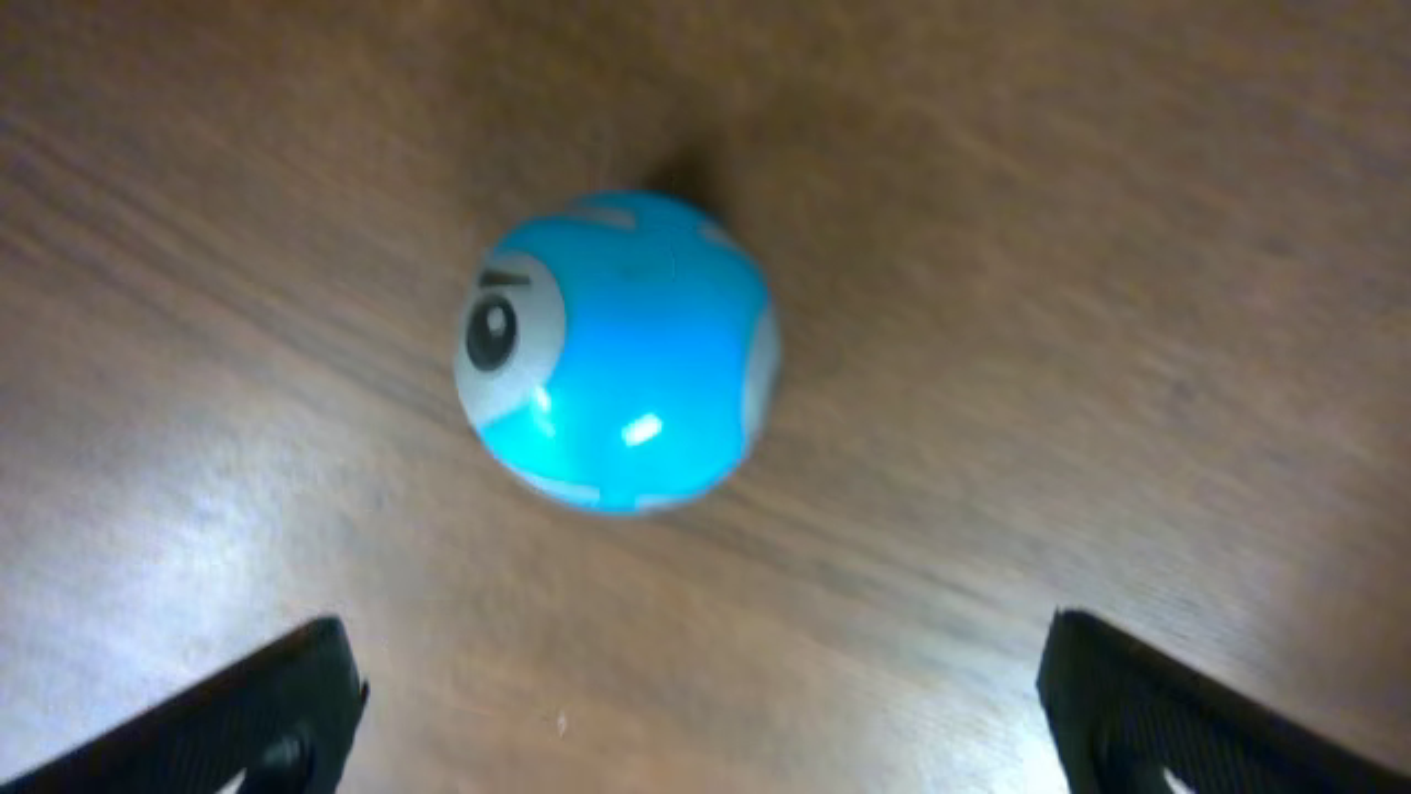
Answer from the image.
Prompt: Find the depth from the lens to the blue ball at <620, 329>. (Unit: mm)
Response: Approximately 115mm

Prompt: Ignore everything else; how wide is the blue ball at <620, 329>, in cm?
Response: Approximately 5.5cm

